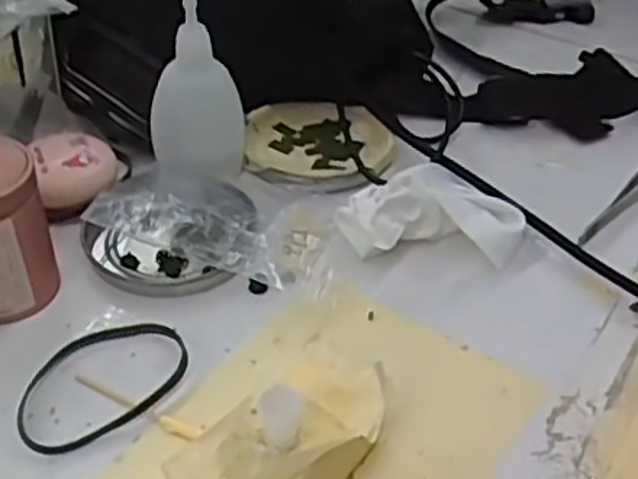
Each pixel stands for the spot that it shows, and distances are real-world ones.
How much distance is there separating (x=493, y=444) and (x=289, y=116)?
0.23 metres

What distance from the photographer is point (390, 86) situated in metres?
0.48

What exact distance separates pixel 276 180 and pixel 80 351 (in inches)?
5.33

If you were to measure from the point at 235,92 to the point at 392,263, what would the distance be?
11.5cm

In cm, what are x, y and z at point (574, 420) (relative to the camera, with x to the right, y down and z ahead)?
(9.8, 6.9, 32.1)

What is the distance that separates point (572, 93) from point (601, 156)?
3.9 centimetres

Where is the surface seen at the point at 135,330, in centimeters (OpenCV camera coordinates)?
(-7.6, 3.7, 34.7)

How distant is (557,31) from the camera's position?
586mm

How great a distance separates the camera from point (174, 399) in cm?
32.2

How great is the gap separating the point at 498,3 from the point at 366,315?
0.34 metres

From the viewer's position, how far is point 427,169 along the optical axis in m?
0.42

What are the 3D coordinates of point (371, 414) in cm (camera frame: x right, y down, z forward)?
(1.7, 5.7, 27.4)

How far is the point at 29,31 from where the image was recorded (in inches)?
16.35

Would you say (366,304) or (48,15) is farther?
(48,15)

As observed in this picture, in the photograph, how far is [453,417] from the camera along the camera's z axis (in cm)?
32.1

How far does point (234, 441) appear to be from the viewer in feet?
0.89

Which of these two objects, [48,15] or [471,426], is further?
[48,15]

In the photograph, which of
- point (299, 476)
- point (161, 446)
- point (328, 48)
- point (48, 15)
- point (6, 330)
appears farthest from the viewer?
point (328, 48)

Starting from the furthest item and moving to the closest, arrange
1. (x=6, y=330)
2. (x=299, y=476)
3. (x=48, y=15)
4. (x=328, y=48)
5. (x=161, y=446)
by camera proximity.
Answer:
(x=328, y=48) > (x=48, y=15) > (x=6, y=330) > (x=161, y=446) > (x=299, y=476)

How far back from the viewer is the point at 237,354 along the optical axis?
34.1 cm

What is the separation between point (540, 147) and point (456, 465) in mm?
212

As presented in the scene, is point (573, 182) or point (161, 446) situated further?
point (573, 182)

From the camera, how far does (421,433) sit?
31.4cm
